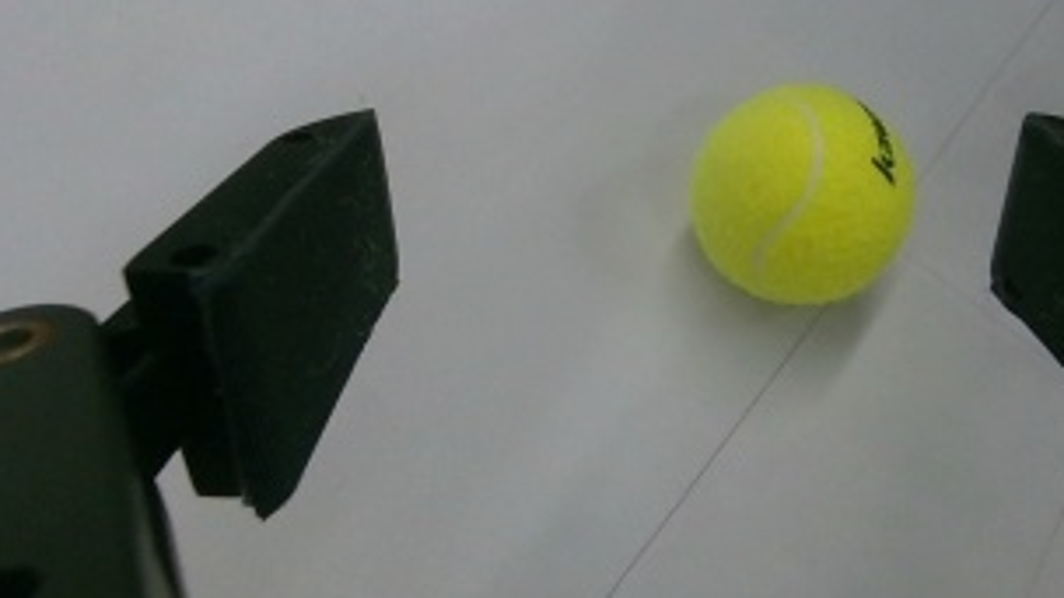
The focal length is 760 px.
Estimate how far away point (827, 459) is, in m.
0.225
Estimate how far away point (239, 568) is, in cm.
18.5
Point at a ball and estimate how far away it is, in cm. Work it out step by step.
Position in the image: (803, 197)
Edges: (691, 194), (911, 194)
Apparent span = 911 - 691 = 220 px
Real span ~ 6.2 cm
Distance = focal length * real span / apparent span = 760 * 6.2 / 220 = 21.4 cm
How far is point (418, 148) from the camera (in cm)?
26.0
